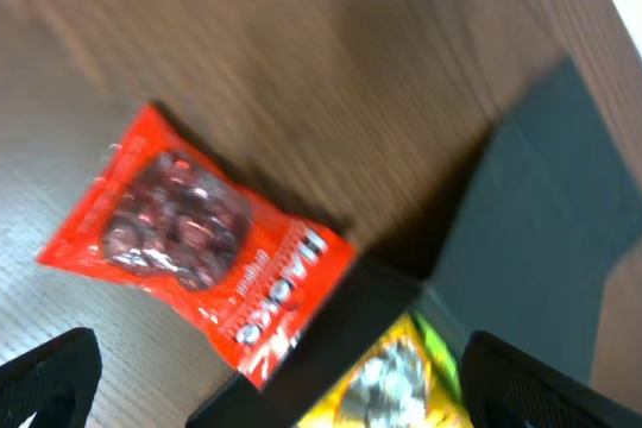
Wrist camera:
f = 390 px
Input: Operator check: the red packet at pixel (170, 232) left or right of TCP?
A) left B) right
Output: A
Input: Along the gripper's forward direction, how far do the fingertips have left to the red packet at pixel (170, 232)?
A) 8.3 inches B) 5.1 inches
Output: B
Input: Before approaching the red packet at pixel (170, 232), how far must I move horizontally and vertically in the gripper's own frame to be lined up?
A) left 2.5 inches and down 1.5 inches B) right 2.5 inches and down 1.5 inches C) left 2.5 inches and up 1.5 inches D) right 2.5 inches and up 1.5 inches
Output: A
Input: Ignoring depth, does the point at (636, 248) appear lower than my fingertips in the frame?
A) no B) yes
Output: A
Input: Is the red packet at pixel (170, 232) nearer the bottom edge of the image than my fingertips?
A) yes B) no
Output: B
